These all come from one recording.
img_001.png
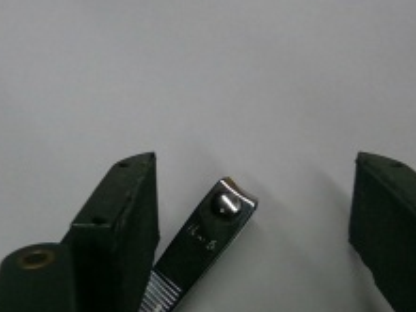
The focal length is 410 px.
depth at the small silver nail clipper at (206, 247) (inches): 4.0
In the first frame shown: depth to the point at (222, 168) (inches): 4.8
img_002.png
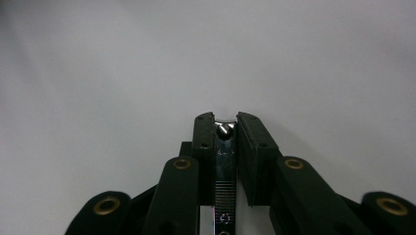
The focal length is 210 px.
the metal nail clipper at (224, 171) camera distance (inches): 3.4
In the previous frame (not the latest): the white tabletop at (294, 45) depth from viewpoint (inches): 5.4
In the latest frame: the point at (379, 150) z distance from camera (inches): 4.0
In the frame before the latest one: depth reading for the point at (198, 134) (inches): 5.0
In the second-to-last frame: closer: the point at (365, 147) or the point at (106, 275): point at (106, 275)
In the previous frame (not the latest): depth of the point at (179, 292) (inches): 3.9
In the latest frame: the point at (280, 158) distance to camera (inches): 2.8
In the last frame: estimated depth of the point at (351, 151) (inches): 4.1
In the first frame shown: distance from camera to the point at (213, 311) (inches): 4.1
